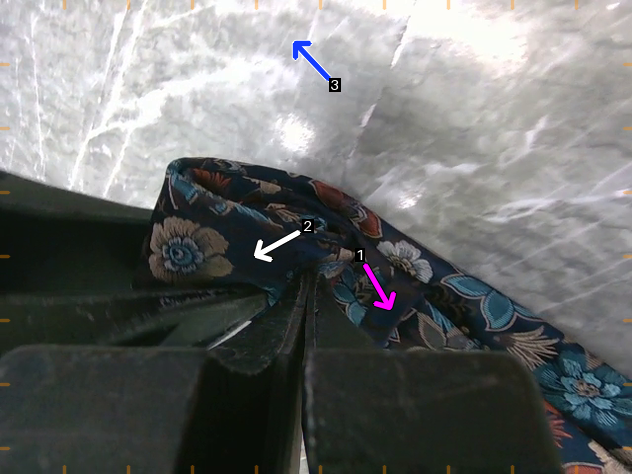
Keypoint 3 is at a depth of 15.4 cm.
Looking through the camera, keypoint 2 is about 11.9 cm away.
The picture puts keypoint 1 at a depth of 14.9 cm.
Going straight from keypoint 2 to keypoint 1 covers 5.9 cm.
